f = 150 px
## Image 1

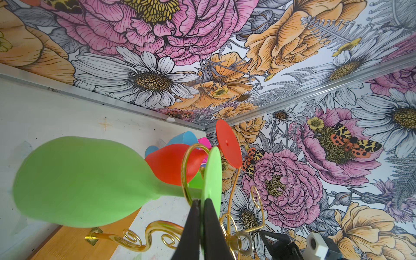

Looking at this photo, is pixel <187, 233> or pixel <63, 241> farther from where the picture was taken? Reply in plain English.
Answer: Pixel <63, 241>, I'd say.
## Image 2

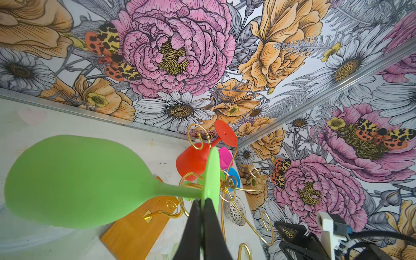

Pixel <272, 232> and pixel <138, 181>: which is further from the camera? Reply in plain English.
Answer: Pixel <272, 232> is the more distant one.
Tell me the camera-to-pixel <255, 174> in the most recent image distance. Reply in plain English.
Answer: Approximately 92.7 cm.
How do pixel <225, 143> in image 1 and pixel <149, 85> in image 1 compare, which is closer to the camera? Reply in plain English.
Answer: Should be pixel <225, 143> in image 1.
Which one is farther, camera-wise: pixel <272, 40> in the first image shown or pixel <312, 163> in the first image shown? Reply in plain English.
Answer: Pixel <312, 163> in the first image shown is deeper.
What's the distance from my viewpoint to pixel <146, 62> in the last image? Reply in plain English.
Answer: It's 42.0 cm away.
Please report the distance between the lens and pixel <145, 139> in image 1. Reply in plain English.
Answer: 50.3 cm from the camera.
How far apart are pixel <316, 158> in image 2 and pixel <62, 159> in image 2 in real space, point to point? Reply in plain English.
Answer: Approximately 91.9 cm.
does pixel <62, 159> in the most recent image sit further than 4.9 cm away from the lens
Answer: Yes
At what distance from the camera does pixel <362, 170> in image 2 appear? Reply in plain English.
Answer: It's about 61.0 cm away.
